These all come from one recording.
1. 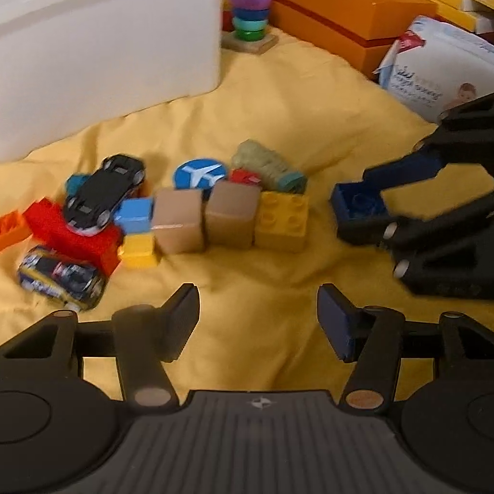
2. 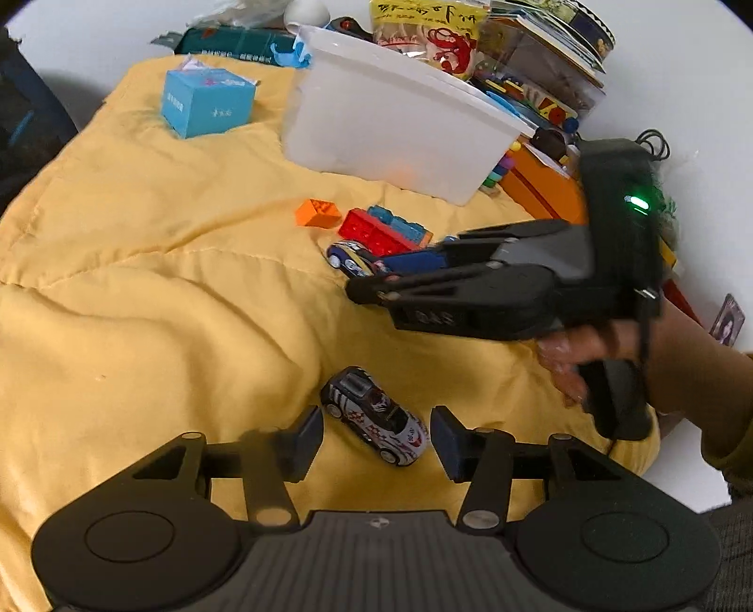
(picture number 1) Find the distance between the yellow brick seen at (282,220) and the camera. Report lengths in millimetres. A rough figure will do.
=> 213 mm
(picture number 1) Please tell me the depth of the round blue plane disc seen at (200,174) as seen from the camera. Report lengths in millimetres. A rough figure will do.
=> 245 mm
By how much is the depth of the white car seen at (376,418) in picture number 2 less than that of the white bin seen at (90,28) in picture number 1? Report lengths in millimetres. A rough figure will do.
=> 58 mm
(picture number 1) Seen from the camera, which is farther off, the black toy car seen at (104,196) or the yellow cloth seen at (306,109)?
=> The yellow cloth
